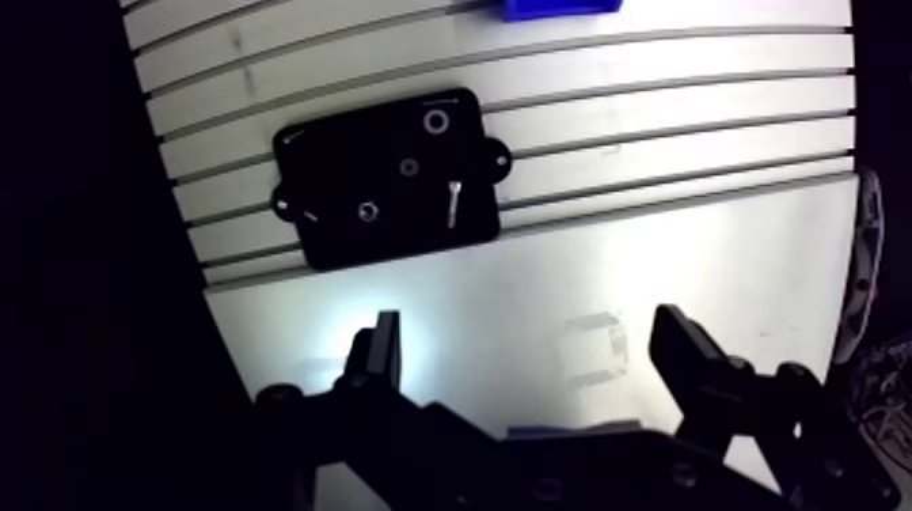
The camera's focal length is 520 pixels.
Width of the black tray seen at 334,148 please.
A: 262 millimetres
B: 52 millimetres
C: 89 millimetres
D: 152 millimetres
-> D
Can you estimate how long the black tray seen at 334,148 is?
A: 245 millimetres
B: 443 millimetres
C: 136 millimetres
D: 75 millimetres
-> A
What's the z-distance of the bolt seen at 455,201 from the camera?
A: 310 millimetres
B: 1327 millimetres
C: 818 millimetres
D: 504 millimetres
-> D
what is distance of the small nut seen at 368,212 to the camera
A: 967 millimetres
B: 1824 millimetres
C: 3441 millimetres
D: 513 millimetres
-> D
